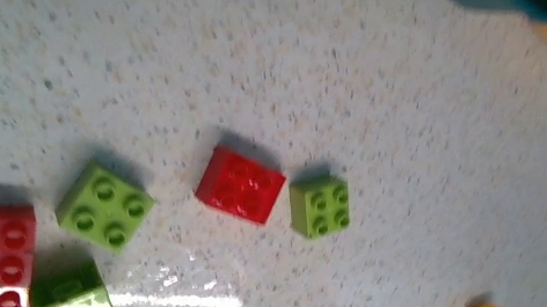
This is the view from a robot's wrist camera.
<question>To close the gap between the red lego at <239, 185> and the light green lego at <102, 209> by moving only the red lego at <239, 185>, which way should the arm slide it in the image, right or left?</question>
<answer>left</answer>
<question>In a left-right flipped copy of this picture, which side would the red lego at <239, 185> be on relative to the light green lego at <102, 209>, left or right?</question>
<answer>left</answer>
